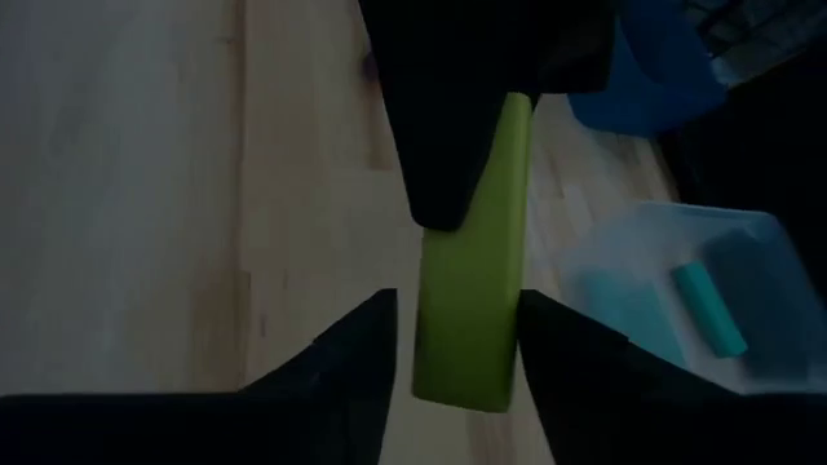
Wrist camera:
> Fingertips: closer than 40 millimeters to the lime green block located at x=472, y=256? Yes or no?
Yes.
